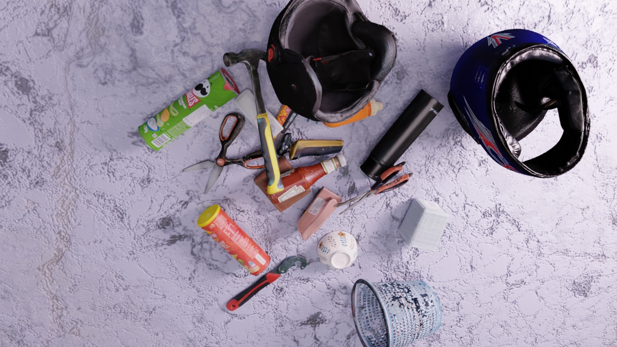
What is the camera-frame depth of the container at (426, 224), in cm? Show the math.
Edge pixels: (431, 201), (413, 247)
Actual size across the line of sight ≈ 13.3 cm
Size in pixels = √((431 - 413)² + (247 - 201)²) = 49 px
Focal length ≈ 440 px
Distance = focal length × actual size / size in pixels = 440 × 13.3 / 49 = 119.4 cm
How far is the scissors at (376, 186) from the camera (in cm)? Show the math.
Edge pixels: (339, 206), (406, 173)
Actual size across the line of sight ≈ 18.8 cm
Size in pixels = √((406 - 339)² + (206 - 173)²) = 75 px
Distance = focal length × actual size / size in pixels = 440 × 18.8 / 75 = 110.3 cm
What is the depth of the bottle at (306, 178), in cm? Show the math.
Edge pixels: (268, 194), (344, 158)
Actual size across the line of sight ≈ 20.5 cm
Size in pixels = √((344 - 268)² + (194 - 158)²) = 84 px
Distance = focal length × actual size / size in pixels = 440 × 20.5 / 84 = 107.4 cm
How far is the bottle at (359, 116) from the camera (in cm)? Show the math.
Edge pixels: (330, 127), (381, 102)
Actual size across the line of sight ≈ 13.5 cm
Size in pixels = √((381 - 330)² + (127 - 102)²) = 57 px
Distance = focal length × actual size / size in pixels = 440 × 13.5 / 57 = 104.2 cm
